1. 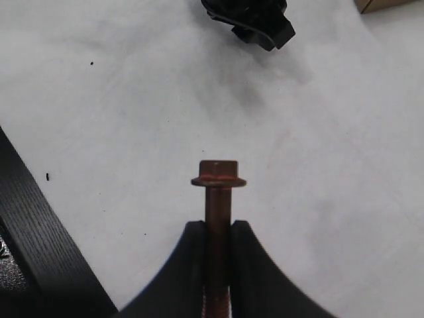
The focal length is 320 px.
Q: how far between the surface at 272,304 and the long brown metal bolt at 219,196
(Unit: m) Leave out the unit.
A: 0.044
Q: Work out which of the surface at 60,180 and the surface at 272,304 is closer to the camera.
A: surface at 272,304
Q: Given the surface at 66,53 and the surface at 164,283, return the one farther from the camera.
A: surface at 66,53
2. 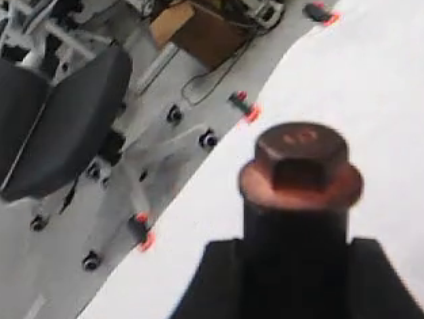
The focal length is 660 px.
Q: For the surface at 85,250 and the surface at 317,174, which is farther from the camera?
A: surface at 85,250
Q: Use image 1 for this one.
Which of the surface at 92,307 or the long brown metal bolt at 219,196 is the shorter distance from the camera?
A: long brown metal bolt at 219,196
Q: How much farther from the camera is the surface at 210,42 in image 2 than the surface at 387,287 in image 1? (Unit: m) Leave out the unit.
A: 2.278
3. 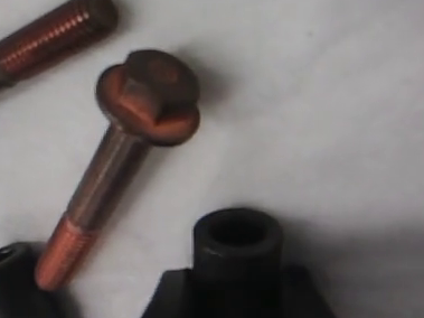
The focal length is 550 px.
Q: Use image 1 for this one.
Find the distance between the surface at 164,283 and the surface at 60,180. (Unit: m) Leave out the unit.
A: 0.308
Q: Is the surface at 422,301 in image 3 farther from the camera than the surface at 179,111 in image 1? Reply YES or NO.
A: NO
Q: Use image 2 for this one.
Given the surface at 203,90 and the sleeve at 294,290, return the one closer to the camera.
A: sleeve at 294,290
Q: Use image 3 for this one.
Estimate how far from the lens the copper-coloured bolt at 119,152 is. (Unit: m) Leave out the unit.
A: 0.101
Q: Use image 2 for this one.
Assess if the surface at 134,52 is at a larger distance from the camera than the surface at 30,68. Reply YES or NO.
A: YES
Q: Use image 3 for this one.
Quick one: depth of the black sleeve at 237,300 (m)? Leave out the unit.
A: 0.102
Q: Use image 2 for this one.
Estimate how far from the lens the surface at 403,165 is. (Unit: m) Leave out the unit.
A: 0.481
